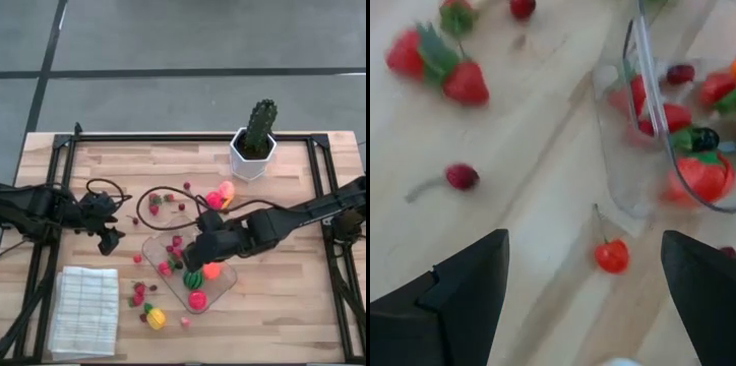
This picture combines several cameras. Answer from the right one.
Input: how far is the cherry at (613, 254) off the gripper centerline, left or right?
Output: 3.1 centimetres to the right
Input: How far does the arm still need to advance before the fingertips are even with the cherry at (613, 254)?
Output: 11.5 centimetres
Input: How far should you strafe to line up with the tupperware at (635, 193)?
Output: 5.6 centimetres to the right
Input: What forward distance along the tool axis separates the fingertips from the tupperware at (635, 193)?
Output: 16.1 centimetres
